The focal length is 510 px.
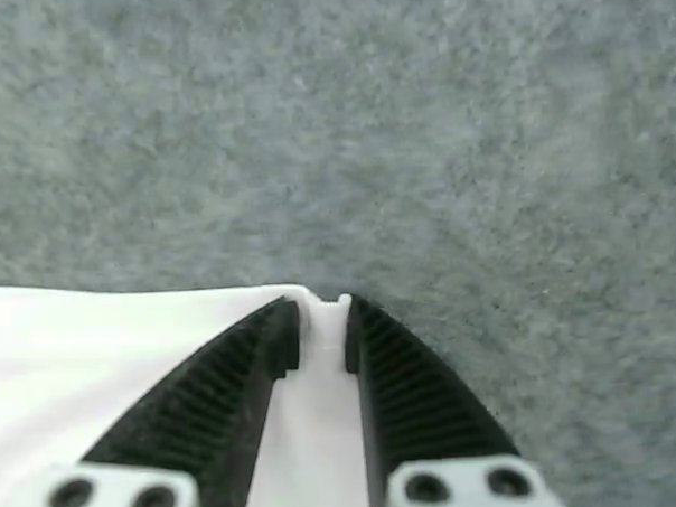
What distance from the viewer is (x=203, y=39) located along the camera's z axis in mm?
102

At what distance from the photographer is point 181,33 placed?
101mm

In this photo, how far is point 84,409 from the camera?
123 millimetres

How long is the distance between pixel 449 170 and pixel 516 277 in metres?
0.03

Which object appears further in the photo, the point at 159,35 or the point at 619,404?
the point at 619,404

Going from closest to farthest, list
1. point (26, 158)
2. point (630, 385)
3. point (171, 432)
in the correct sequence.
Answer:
1. point (171, 432)
2. point (26, 158)
3. point (630, 385)

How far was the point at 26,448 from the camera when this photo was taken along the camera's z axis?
0.13 metres

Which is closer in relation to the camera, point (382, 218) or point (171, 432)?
point (171, 432)

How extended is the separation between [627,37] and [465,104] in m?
0.03

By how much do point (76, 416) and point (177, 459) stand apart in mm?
57

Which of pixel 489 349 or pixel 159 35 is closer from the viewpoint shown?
pixel 159 35

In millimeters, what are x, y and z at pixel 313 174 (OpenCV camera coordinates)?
(-5, -17, 110)

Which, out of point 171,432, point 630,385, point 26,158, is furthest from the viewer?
point 630,385

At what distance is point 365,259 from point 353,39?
0.05m

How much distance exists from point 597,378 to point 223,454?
0.09m

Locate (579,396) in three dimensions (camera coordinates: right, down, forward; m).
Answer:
(0.060, 0.036, 0.128)

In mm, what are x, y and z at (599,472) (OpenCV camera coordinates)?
(69, 58, 136)

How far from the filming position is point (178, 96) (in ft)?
0.34

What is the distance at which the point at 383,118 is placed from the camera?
0.11 m

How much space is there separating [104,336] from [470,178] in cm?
9.1

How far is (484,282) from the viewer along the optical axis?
118 mm

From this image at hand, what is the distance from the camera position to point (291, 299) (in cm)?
11.9

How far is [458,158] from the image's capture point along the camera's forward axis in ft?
0.36
